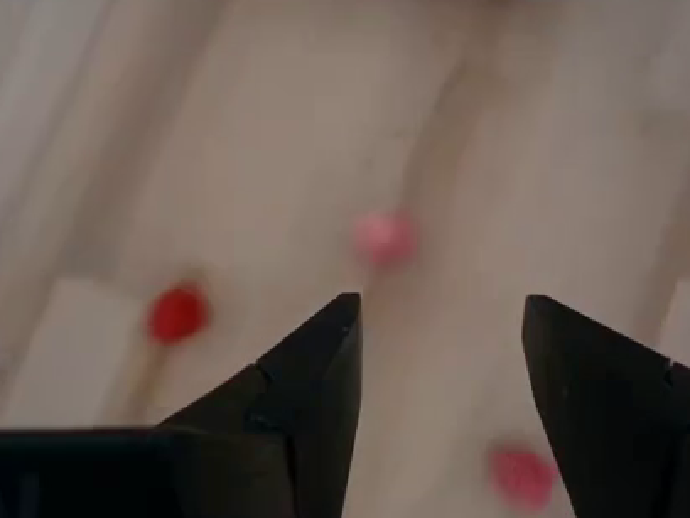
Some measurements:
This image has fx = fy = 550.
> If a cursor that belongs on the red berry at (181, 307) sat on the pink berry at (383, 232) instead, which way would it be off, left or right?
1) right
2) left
1) right
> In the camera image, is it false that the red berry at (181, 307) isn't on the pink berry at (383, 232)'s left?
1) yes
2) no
1) yes
